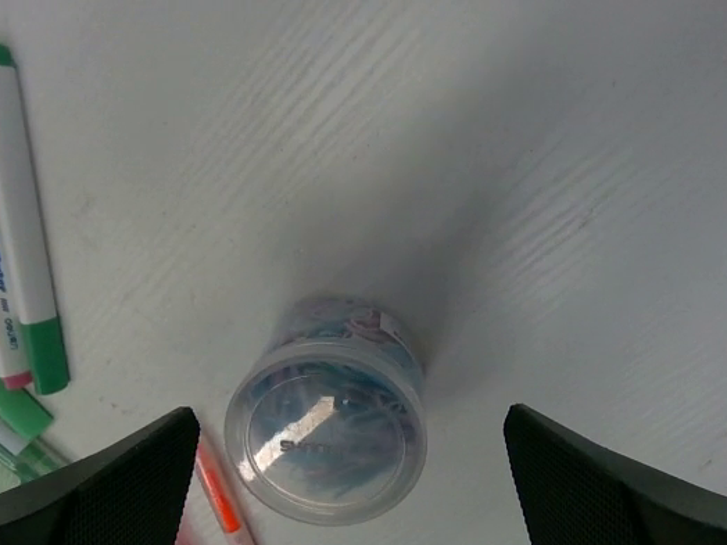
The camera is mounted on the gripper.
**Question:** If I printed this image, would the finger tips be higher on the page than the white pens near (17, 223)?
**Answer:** No.

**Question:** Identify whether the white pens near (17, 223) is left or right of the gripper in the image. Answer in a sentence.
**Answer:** For alignment with the white pens near (17, 223), the direction of travel is left.

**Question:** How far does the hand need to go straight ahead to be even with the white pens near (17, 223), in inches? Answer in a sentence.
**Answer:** In the gripper's forward direction, the gap from the tips to the white pens near (17, 223) measures 2.8 inches.

